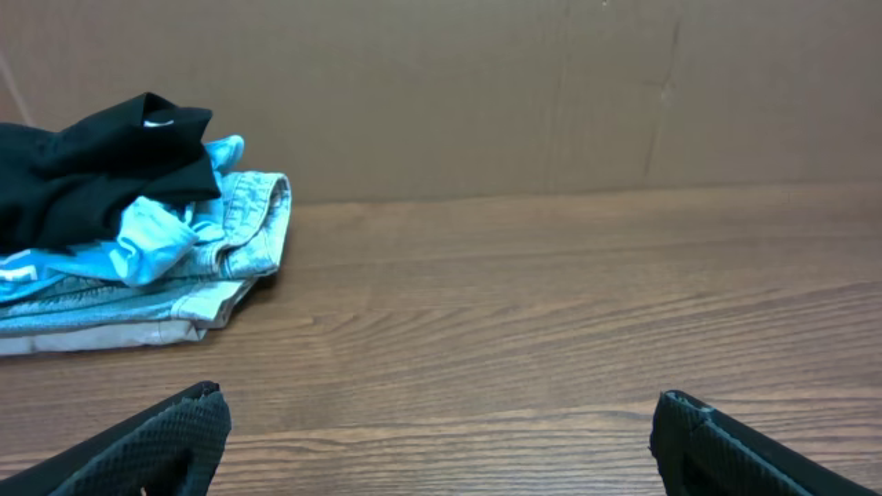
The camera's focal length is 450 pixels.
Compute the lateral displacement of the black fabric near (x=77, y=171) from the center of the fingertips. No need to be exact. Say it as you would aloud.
eleven inches left
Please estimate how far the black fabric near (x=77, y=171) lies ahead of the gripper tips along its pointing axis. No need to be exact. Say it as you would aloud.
eleven inches
